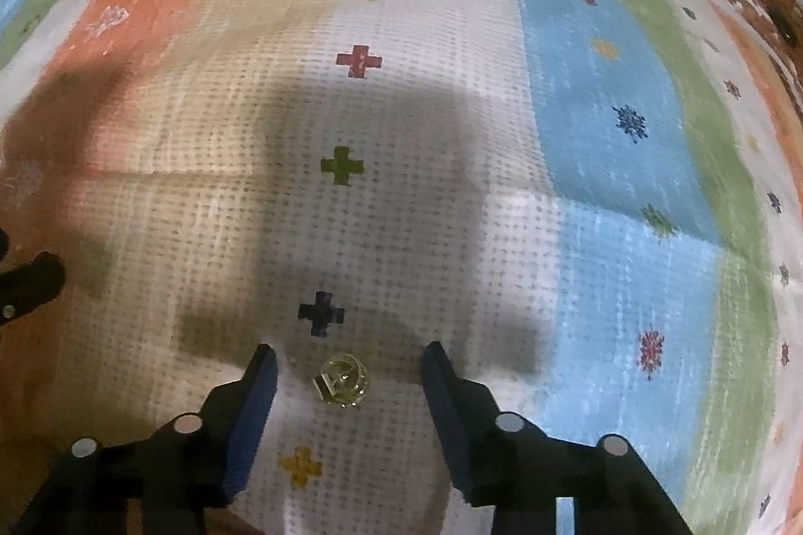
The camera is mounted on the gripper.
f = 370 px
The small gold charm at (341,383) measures seventeen millimetres across.
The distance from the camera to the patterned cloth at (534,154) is one hundred thirty-six millimetres.
